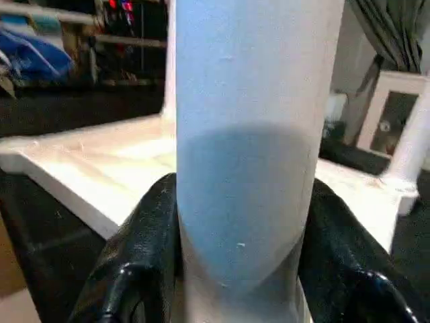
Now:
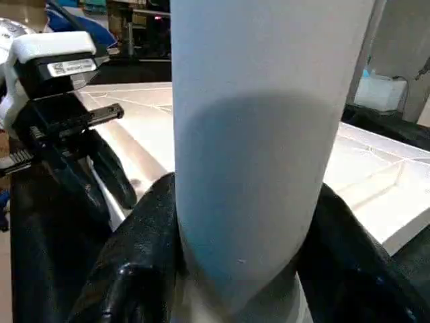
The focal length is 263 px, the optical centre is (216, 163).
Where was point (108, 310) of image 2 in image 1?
on the gripper
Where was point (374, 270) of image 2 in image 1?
on the gripper
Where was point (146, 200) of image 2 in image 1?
on the gripper
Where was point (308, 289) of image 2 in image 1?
on the gripper
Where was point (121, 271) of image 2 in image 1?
on the gripper
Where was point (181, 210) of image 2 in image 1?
on the gripper
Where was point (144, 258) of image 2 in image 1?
on the gripper
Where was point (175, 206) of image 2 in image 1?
on the gripper
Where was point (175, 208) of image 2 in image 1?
on the gripper
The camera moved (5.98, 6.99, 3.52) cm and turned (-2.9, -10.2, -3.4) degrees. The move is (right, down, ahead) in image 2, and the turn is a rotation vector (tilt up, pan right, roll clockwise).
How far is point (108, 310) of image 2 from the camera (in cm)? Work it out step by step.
Match in image 1: it moves with the camera, so can't triangulate
Depth: about 4.5 cm
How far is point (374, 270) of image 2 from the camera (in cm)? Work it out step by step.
Match in image 1: it moves with the camera, so can't triangulate
Depth: about 5.1 cm
